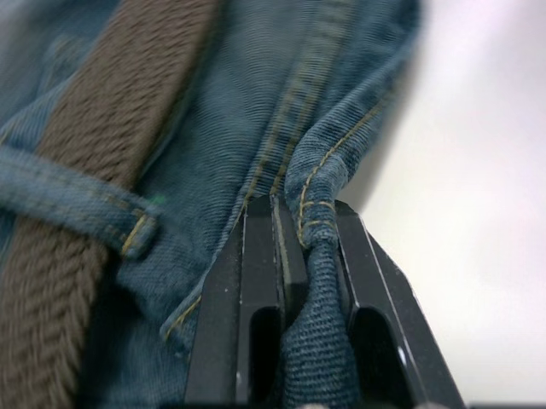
Input: The spot at 145,231 closer than 20 cm to the lens? Yes or no?
Output: Yes
Input: distance from camera to the spot at 226,186? In cm, please. No need to be exact.
Output: Depth: 10 cm.
Input: For the log: distance between the spot at 226,186 and the spot at 340,266? In cm, please. No need to be exact.
Output: They're about 5 cm apart.
Input: At what distance from the camera does the spot at 126,181 appear? In cm, please. No need to be exact.
Output: That's 9 cm.
